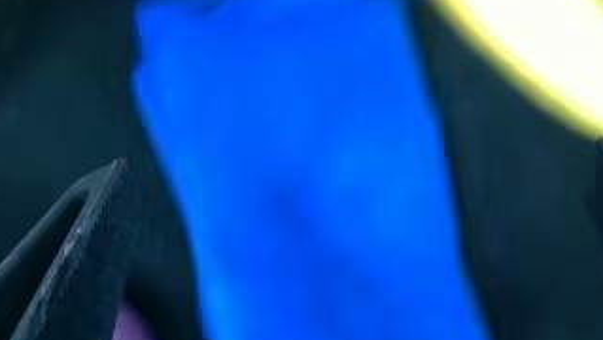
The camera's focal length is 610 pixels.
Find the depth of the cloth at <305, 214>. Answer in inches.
About 8 inches.
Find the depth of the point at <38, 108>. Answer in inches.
About 9 inches.
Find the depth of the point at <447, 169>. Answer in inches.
About 9 inches.
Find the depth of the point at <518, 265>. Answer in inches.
About 9 inches.
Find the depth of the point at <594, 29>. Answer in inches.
About 8 inches.
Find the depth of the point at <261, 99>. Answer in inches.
About 7 inches.
